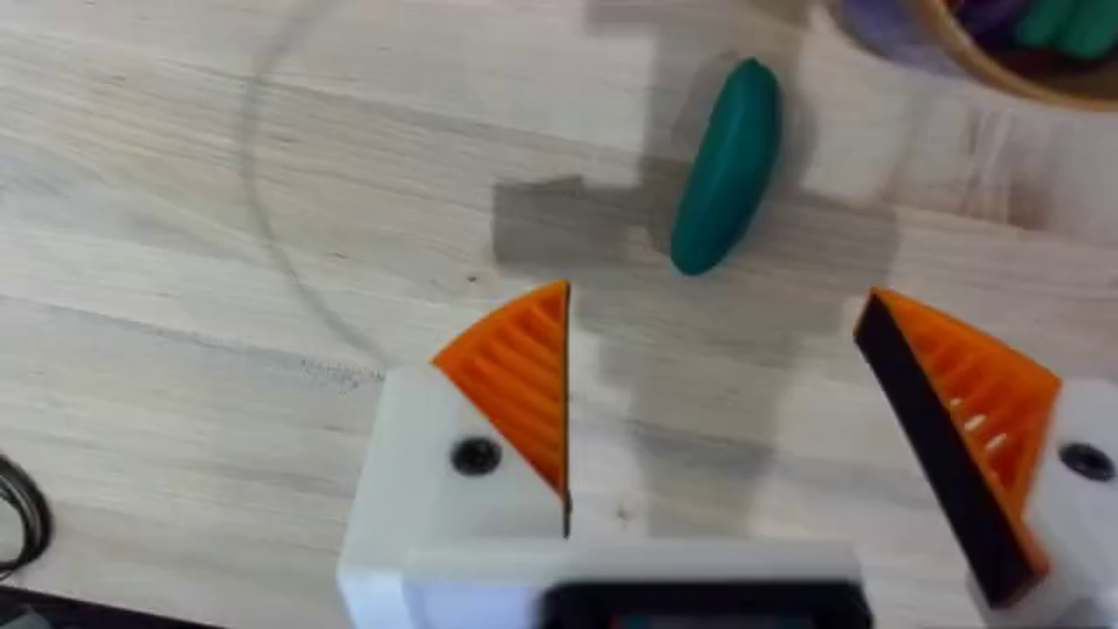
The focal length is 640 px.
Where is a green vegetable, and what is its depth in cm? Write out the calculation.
Position in the image: (729, 166)
Endpoints: (692, 274), (770, 70)
Apparent size = sqrt((770 - 692)**2 + (274 - 70)**2) = 218 px
Physical size ~ 9.1 cm
Distance from the camera = focal length * physical size / apparent size = 640 * 9.1 / 218 = 26.7 cm
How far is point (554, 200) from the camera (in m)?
0.305
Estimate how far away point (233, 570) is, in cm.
38.2
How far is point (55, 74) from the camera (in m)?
0.312
